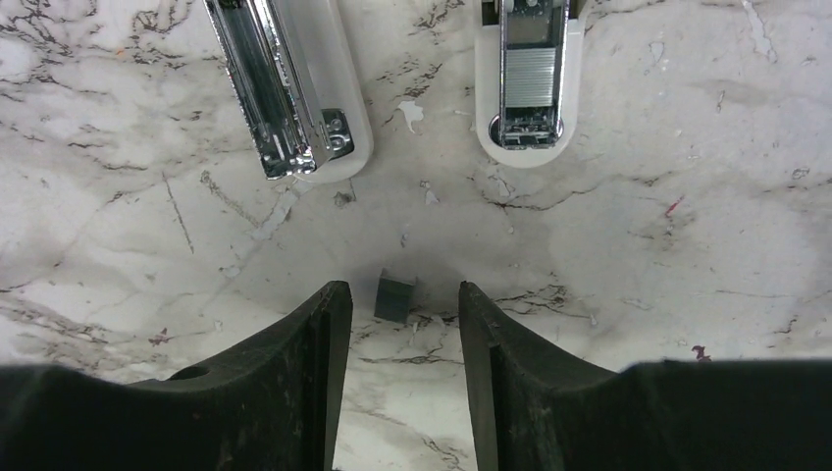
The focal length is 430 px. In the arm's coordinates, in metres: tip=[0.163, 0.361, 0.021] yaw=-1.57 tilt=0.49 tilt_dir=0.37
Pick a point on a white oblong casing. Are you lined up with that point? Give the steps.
White oblong casing: pixel (530, 157)
Where the gripper would land: (406, 286)
Offset right in the image ≈ 0.038 m
Offset up in the image ≈ 0.050 m
Image right, in the arm's axes = (cos(yaw), sin(yaw)) = (cos(-1.57), sin(-1.57)) = (0.001, -1.000)
Image up, in the arm's axes = (-sin(yaw), cos(yaw)) = (1.000, 0.001)
Move = offset right × image right + offset up × image up = 0.038 × (0.001, -1.000) + 0.050 × (1.000, 0.001) = (0.050, -0.038) m
Target = tip + move = (0.163, 0.361) + (0.050, -0.038) = (0.213, 0.323) m
Distance to move = √(0.050² + (-0.038)²) = 0.063 m
Lined up (within 0.02 m)? 0.063 ≥ 0.02, so no
